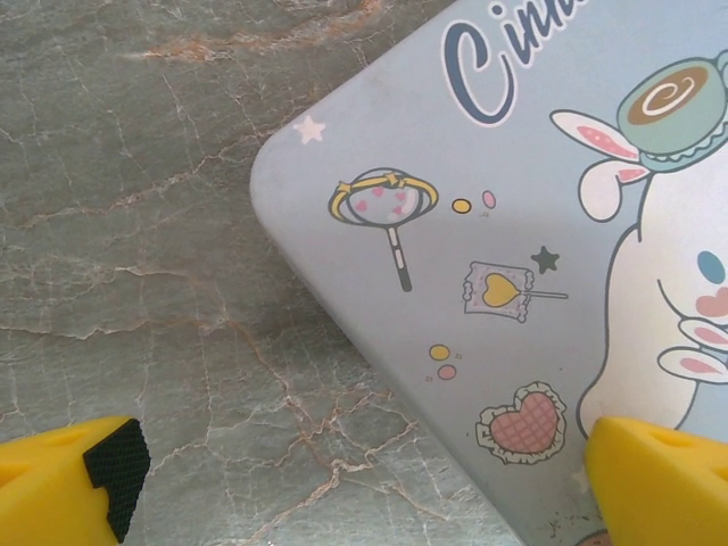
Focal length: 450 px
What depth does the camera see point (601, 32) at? From the lens, point (601, 32) is about 10.0 centimeters away.
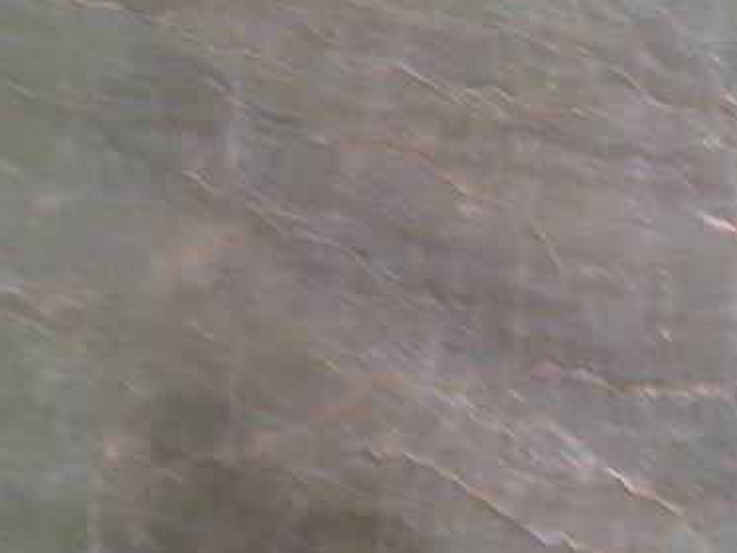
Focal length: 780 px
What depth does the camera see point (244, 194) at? From the lens, point (244, 194) is about 19.2 centimeters away.
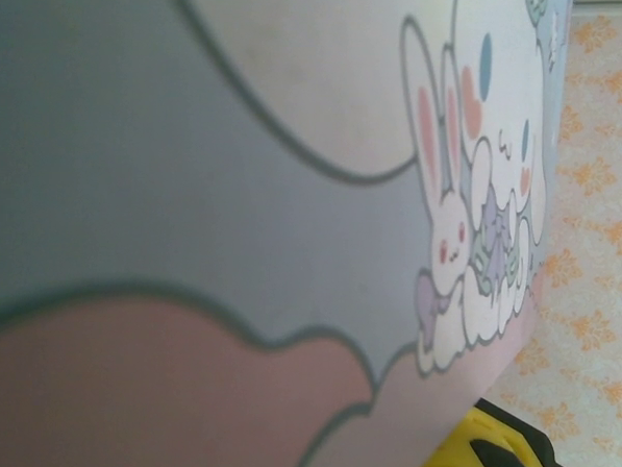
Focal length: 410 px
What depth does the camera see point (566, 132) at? From the lens, point (566, 132) is about 62.6 centimeters away.
